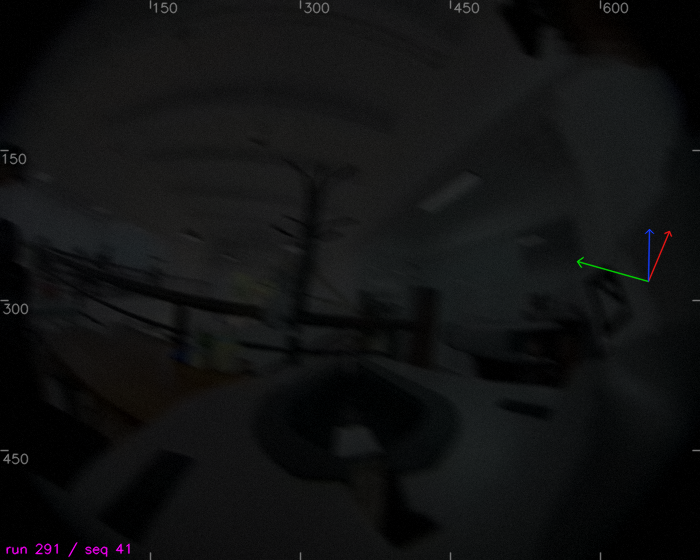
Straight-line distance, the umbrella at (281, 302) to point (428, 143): 1740mm.
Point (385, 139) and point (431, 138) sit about 1323mm from each other.
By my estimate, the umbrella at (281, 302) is 548mm from the camera.
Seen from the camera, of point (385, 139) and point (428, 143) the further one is point (385, 139).
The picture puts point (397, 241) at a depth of 4142mm.
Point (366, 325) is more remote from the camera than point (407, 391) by 978mm.
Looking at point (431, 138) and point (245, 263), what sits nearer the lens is point (431, 138).
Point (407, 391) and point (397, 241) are 4372mm apart.
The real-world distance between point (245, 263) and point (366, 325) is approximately 6906mm.
